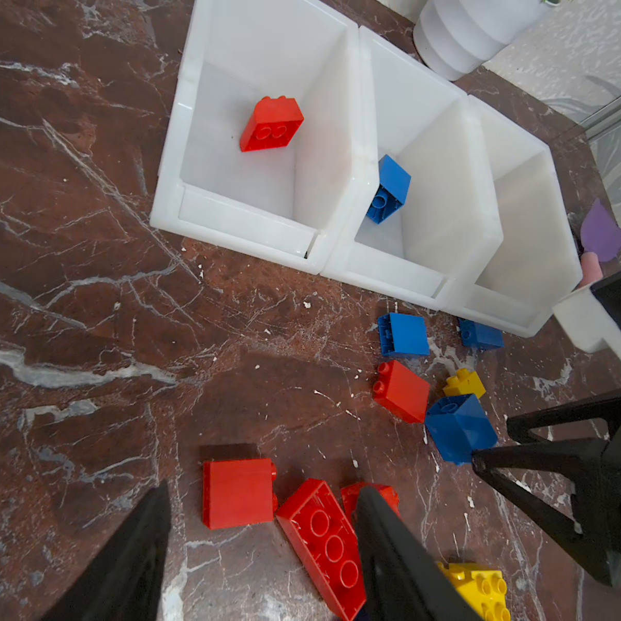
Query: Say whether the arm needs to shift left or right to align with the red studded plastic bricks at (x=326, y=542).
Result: Right.
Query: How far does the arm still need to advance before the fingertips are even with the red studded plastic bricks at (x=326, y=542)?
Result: 0.063 m.
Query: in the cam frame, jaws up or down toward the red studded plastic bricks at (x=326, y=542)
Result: Down.
